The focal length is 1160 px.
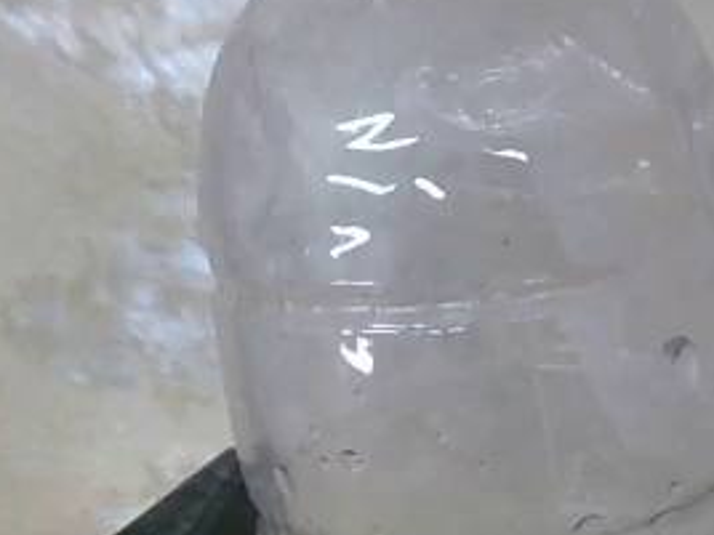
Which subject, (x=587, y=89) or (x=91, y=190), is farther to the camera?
(x=91, y=190)

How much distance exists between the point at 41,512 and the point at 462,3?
0.703 ft

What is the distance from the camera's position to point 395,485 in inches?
4.45

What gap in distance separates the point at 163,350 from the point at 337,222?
0.17 metres

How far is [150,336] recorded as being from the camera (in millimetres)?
274

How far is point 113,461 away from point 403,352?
0.18 meters

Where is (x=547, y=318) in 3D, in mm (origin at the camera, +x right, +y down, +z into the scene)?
(18, 5, 109)

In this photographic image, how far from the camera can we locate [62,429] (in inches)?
11.18

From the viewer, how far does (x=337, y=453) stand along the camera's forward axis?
0.12 m

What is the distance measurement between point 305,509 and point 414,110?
0.04 m

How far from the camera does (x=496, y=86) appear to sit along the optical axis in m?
0.11

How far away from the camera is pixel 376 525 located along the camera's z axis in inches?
4.51

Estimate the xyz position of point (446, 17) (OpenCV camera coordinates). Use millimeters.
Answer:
(9, -24, 111)

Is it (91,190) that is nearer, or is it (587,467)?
(587,467)

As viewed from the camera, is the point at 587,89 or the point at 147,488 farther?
the point at 147,488

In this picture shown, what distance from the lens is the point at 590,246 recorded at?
0.11m

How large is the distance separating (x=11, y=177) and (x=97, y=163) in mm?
22

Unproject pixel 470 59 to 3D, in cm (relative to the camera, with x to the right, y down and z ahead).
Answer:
(1.1, -1.9, 10.9)

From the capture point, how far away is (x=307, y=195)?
113 mm

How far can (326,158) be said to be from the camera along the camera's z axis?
0.11 meters

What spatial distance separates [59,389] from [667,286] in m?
0.20
